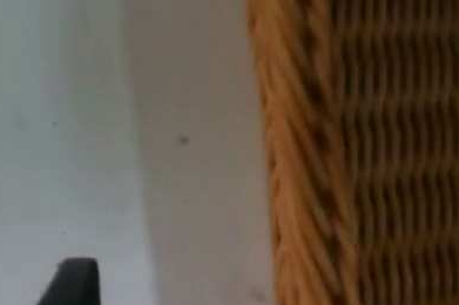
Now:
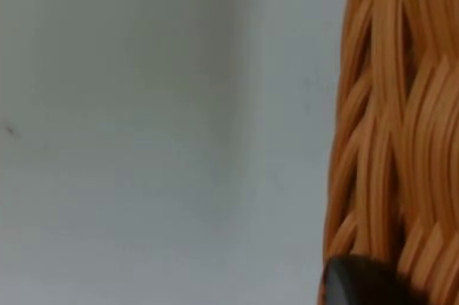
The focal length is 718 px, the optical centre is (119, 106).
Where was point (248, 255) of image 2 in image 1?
out of view
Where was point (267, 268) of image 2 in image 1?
out of view
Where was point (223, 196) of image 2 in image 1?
out of view
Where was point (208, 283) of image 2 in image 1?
out of view
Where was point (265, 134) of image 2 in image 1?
out of view
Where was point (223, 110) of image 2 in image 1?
out of view
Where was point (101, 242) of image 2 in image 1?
out of view
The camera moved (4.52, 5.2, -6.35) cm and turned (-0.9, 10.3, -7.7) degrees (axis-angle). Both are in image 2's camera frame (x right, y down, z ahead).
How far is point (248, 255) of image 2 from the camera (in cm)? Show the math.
In image 1: out of view, so can't triangulate
Estimated depth ≈ 37.4 cm
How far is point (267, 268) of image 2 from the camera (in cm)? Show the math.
In image 1: out of view, so can't triangulate
Estimated depth ≈ 38.0 cm
